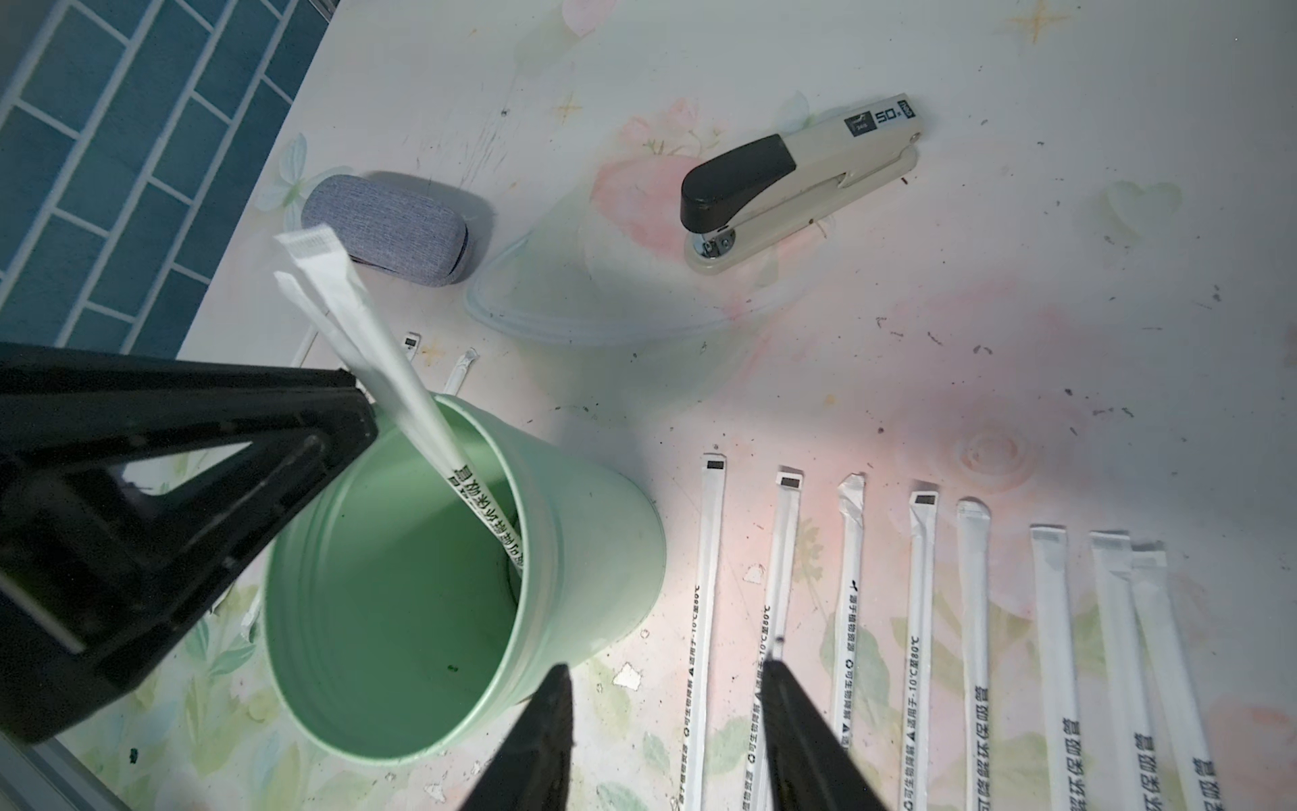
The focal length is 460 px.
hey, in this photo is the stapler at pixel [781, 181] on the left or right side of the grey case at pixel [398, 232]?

right

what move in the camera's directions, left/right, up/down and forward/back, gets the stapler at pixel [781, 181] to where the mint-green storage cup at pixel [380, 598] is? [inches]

7.5 inches left; 7.9 inches down; 2.8 inches back

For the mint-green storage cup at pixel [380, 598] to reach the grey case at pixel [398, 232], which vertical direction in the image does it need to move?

up

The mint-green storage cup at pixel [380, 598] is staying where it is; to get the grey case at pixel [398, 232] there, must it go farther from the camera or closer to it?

closer

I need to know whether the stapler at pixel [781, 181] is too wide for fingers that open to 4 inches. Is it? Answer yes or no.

no

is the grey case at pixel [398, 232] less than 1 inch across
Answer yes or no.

no

